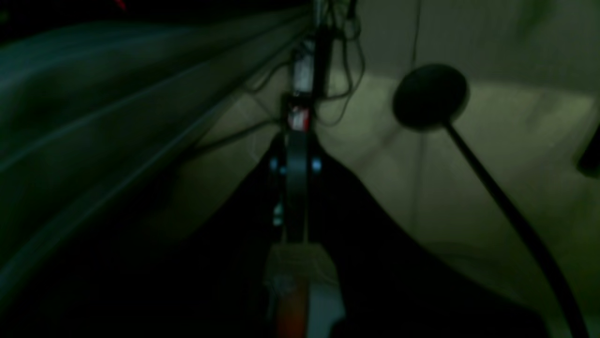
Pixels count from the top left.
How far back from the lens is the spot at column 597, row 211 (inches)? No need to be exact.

approx. 9 in

